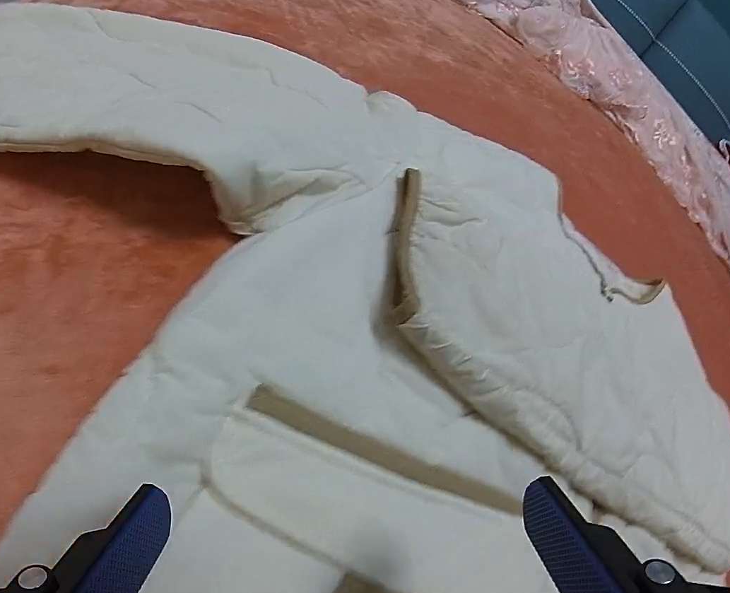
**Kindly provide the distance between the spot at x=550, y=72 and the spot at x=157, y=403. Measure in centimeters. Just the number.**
111.2

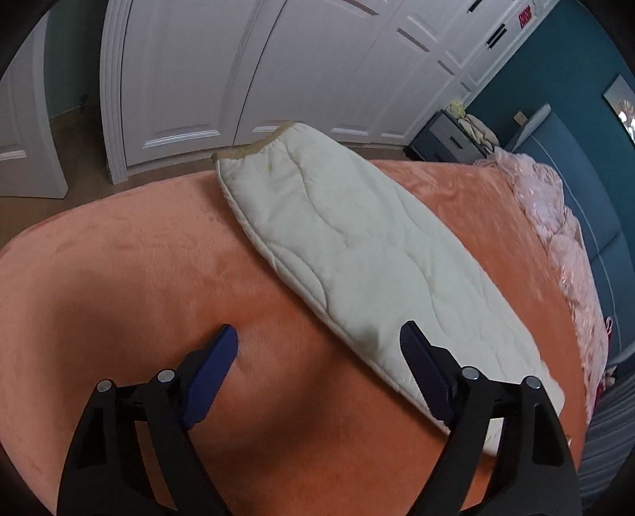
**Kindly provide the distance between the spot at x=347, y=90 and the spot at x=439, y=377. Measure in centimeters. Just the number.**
105.5

